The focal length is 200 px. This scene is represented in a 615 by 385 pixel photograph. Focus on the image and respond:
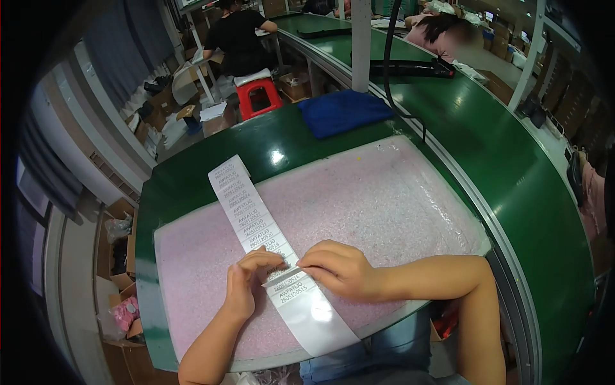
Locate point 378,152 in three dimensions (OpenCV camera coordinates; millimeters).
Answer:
(125, -88, 408)

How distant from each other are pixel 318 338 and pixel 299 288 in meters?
0.085

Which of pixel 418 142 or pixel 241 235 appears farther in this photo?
pixel 418 142

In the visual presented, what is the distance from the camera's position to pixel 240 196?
0.357m

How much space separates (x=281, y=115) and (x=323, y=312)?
0.495 metres

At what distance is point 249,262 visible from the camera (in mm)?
239

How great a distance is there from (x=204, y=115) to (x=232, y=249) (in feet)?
5.905

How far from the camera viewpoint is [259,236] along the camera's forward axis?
33.3cm

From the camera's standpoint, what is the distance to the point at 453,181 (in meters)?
0.369

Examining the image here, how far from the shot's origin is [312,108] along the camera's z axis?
0.503m

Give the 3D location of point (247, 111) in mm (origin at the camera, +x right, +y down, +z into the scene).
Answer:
(-648, -734, 1582)

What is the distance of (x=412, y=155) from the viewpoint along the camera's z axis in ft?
1.318

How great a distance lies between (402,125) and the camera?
0.476 meters

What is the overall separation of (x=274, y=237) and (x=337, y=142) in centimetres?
25.7

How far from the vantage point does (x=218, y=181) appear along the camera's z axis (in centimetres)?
35.8

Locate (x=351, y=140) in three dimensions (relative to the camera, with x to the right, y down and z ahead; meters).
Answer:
(0.074, -0.125, 0.452)

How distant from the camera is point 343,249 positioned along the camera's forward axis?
0.220 metres

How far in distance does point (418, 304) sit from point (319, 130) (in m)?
0.421

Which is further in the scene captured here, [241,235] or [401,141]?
[401,141]

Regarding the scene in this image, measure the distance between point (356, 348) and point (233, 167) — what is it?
0.556 metres
